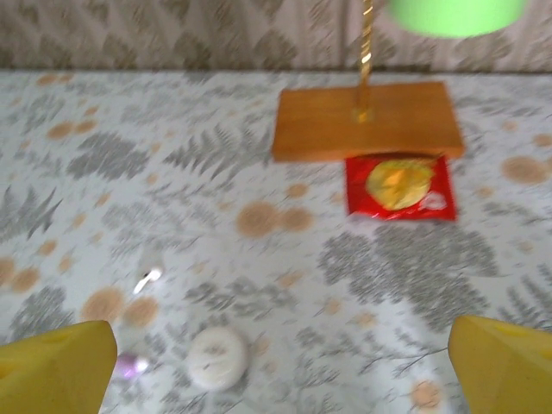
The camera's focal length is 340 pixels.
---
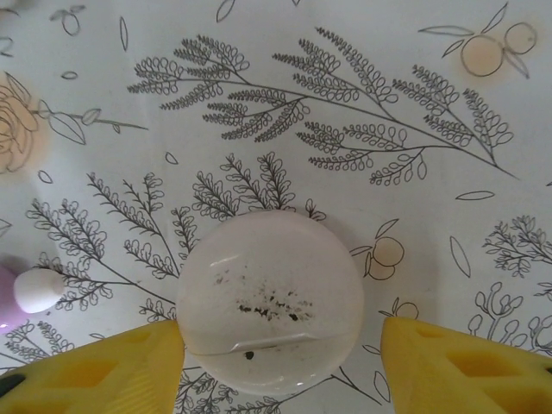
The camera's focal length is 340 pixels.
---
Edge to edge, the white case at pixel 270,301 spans 0.051 m.
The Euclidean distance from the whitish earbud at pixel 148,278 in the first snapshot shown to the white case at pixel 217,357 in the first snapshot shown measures 0.109 m.
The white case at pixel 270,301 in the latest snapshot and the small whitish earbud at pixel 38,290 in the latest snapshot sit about 0.067 m from each other.
